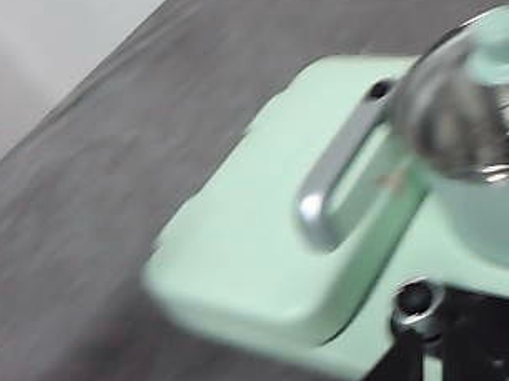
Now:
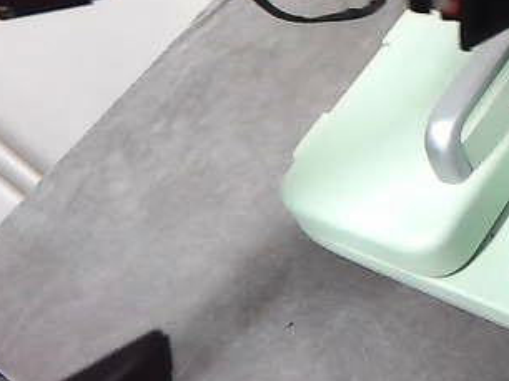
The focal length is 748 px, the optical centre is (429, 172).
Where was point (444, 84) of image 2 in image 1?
[310, 164]
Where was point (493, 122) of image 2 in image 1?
[360, 195]
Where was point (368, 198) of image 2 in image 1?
[240, 275]
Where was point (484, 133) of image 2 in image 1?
[352, 206]
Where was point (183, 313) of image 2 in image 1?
out of view
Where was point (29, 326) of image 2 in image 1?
out of view
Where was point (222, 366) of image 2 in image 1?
out of view
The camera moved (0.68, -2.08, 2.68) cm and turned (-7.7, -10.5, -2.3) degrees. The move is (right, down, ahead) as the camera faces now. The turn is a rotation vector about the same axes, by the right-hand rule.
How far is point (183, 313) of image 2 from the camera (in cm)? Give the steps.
Same point in image 1: out of view, so can't triangulate
Estimated depth ≈ 62.6 cm
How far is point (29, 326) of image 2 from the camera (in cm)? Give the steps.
Same point in image 1: out of view, so can't triangulate
Estimated depth ≈ 70.8 cm
